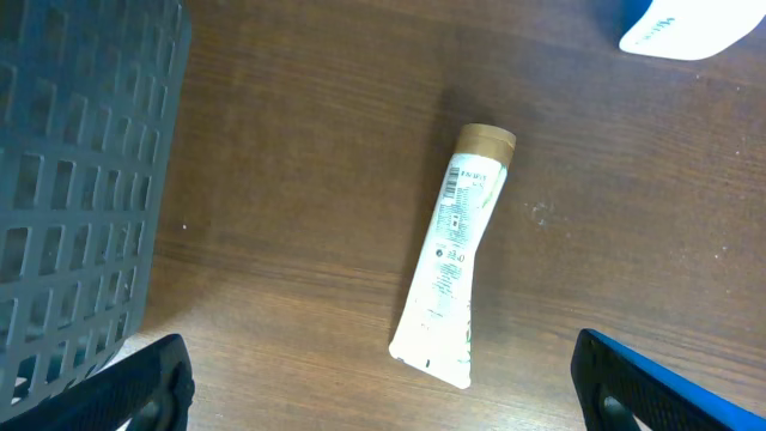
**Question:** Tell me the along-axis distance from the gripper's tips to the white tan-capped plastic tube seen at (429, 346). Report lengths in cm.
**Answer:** 17.4

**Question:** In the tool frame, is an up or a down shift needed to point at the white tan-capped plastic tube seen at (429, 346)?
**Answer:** down

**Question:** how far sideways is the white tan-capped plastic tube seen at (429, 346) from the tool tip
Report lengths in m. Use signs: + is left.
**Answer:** -0.038

